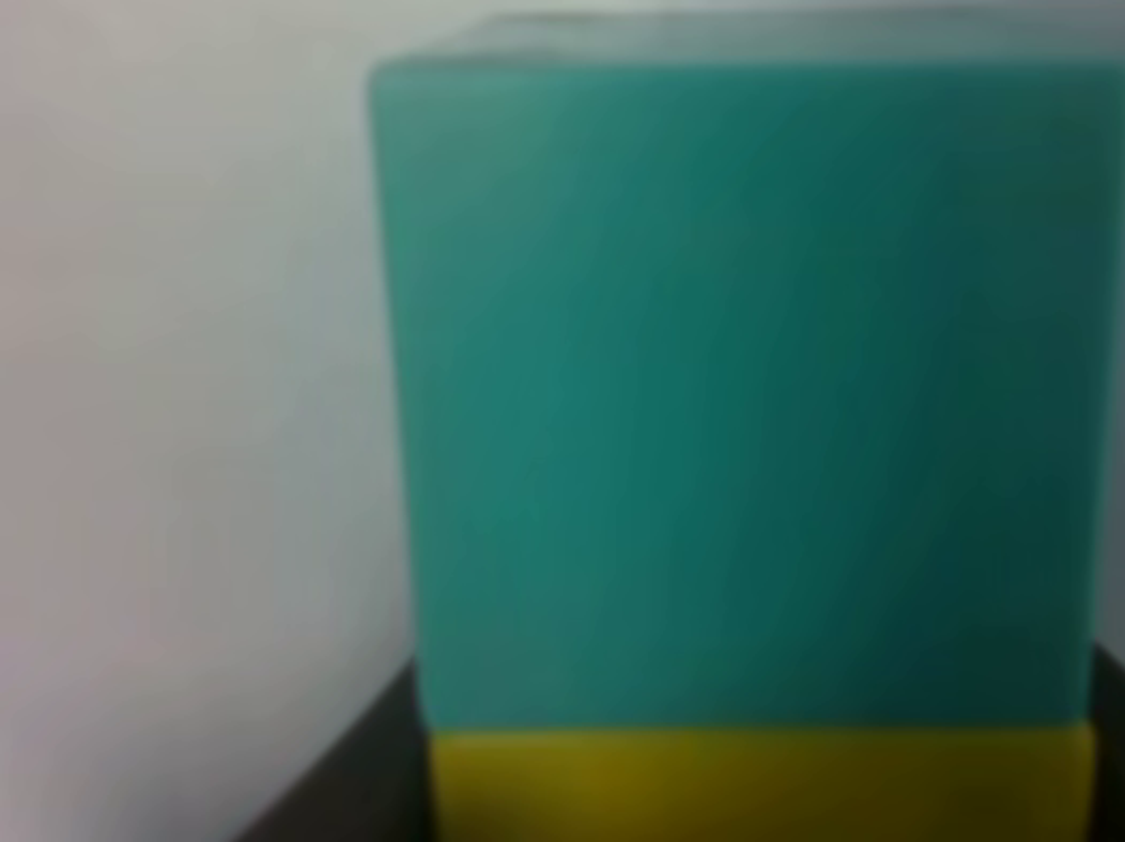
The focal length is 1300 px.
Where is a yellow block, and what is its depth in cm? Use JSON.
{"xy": [760, 785], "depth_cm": 9.2}
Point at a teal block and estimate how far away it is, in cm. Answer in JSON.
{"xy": [749, 372], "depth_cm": 8.1}
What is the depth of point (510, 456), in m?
0.083
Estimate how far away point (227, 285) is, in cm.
10.7
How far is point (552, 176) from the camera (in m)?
0.076
